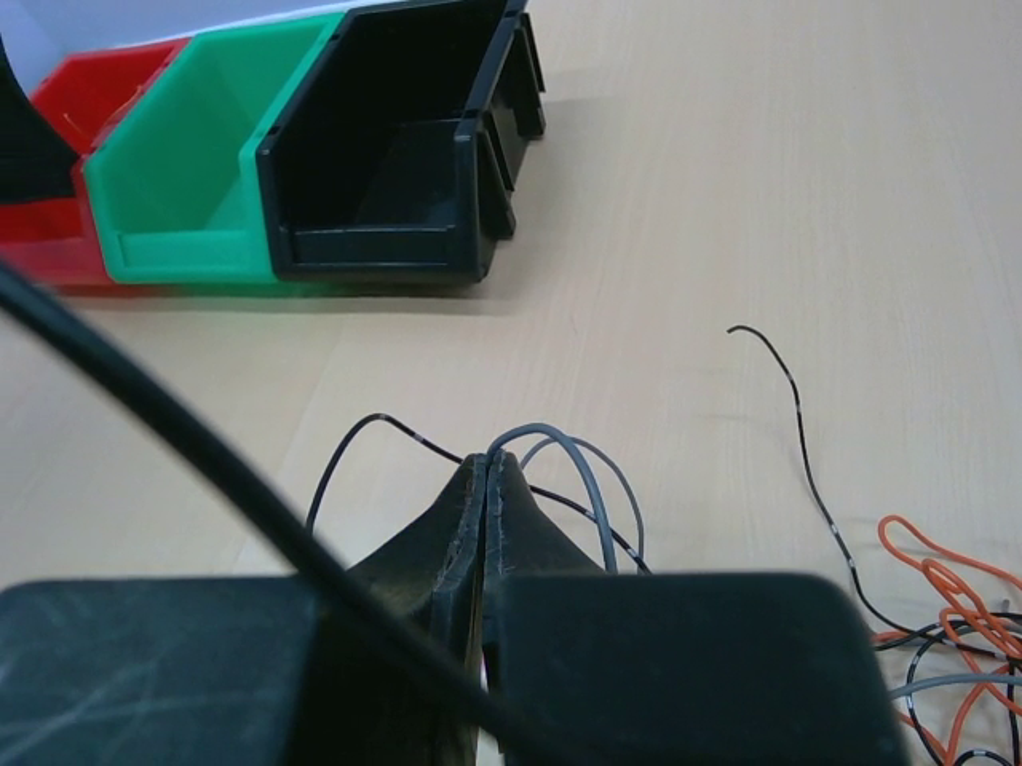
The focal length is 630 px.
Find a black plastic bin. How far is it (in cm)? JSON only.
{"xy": [388, 163], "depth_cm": 41.7}
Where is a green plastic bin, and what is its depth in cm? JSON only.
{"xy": [171, 179], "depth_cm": 40.2}
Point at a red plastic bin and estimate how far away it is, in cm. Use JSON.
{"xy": [75, 104], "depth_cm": 45.8}
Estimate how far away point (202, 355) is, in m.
0.363
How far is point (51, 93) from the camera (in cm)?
44.4
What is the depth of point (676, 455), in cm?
25.8
